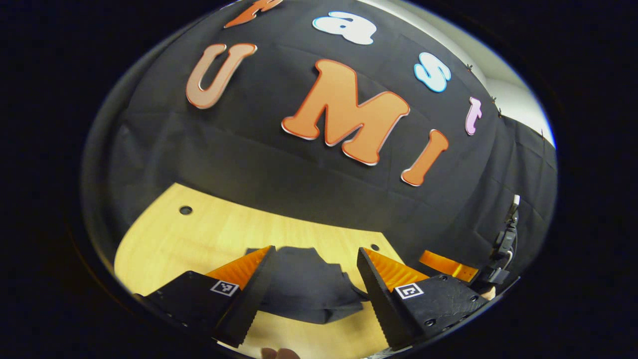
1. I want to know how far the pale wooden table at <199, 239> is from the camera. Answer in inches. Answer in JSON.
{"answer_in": 16.1}
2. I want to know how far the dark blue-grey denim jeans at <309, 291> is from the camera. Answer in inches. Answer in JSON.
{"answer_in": 14.8}
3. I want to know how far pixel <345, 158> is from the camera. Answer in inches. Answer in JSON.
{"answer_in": 23.1}
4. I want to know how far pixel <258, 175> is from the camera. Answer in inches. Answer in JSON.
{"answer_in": 22.9}
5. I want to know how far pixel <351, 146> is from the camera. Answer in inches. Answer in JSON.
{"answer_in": 21.5}
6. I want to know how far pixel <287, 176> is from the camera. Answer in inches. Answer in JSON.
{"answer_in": 23.7}
